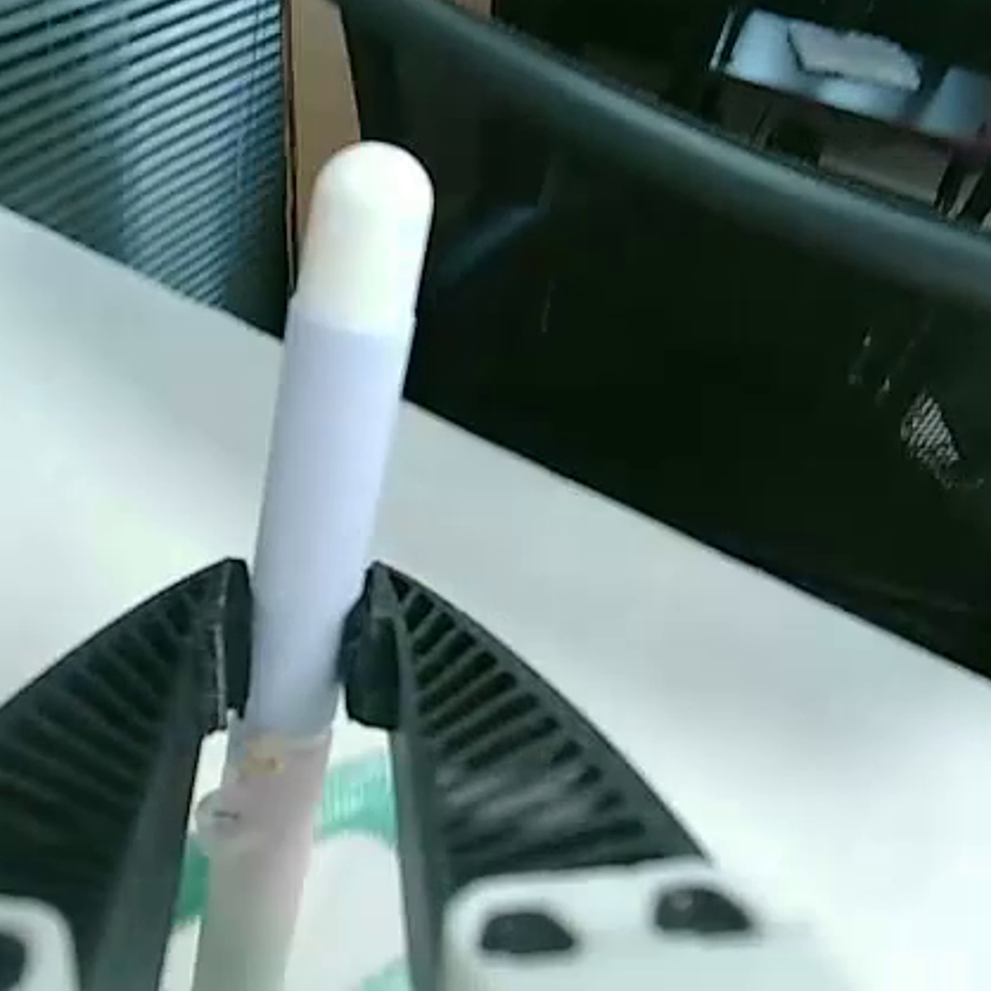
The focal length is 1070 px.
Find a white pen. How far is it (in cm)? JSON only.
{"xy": [325, 425], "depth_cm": 12.3}
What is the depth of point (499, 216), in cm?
53.2
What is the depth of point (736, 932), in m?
0.07
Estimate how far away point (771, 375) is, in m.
0.50
